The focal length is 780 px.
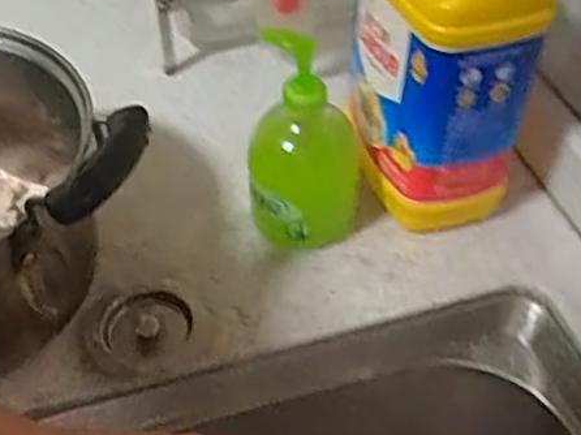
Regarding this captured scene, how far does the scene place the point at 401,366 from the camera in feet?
1.923

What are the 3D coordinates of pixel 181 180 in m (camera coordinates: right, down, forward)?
(-0.094, -0.032, 0.668)

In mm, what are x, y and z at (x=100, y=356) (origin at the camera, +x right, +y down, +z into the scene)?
(-129, 95, 524)

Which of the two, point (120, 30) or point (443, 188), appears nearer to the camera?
point (443, 188)

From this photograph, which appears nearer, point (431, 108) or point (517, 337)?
point (431, 108)

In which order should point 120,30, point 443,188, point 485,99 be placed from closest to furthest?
point 485,99 < point 443,188 < point 120,30

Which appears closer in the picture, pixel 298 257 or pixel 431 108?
pixel 431 108

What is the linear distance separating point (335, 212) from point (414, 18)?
0.536 feet

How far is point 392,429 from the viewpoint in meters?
0.627

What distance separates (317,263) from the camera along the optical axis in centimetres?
59.5

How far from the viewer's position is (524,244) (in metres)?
0.611

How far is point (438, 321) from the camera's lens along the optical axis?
58.0cm

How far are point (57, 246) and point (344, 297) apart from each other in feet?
0.687

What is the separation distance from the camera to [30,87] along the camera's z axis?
1.903ft

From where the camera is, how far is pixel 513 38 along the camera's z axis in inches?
19.25

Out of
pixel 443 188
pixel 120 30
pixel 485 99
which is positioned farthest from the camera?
pixel 120 30

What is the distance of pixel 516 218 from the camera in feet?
2.069

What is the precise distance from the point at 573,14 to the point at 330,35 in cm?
25.7

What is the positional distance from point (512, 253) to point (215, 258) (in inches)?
9.01

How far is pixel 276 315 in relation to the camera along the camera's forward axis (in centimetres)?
56.3

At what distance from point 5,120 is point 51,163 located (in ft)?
0.159

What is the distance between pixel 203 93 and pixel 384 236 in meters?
0.250

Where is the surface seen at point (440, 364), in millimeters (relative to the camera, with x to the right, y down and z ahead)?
(114, 111, 587)
